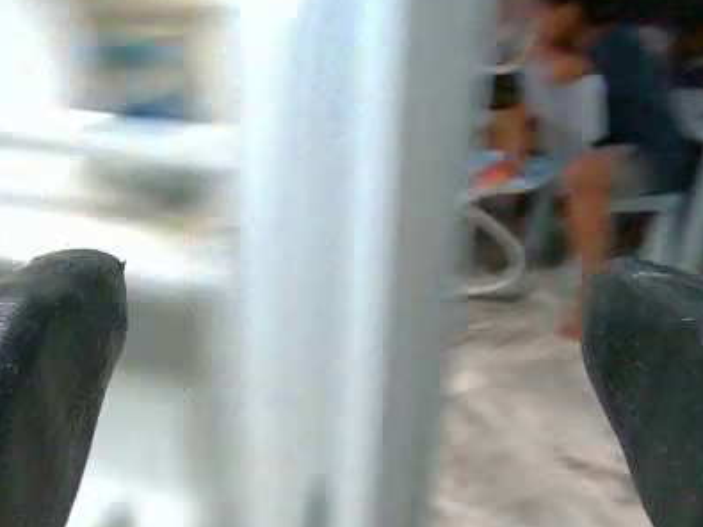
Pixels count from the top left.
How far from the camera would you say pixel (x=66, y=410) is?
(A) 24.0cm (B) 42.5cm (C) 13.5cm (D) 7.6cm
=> D
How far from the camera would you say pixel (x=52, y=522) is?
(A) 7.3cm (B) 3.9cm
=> A
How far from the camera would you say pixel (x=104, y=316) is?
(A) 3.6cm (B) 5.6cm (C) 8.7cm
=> C
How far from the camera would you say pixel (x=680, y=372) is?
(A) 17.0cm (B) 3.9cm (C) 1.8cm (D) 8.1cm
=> D
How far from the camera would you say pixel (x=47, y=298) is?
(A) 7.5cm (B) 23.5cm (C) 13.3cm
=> A
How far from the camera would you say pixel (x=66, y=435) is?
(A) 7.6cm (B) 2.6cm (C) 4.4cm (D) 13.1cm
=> A
